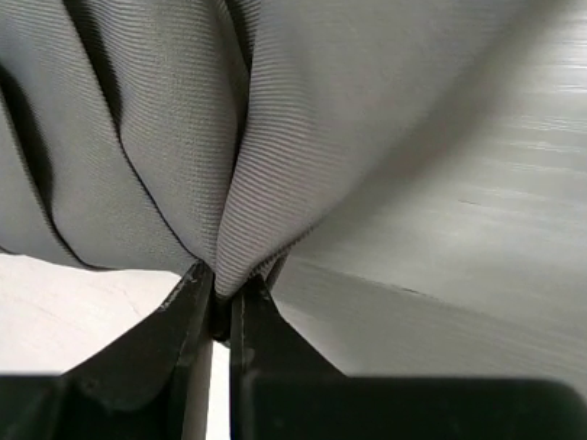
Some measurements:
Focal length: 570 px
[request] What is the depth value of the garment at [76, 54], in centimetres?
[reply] ~14.2 centimetres
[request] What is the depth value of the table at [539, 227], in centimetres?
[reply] ~12.3 centimetres
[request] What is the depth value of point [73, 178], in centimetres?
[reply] ~16.2 centimetres
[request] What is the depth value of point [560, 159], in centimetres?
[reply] ~11.6 centimetres
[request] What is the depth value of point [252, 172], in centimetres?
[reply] ~12.4 centimetres
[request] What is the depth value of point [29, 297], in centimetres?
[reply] ~25.7 centimetres
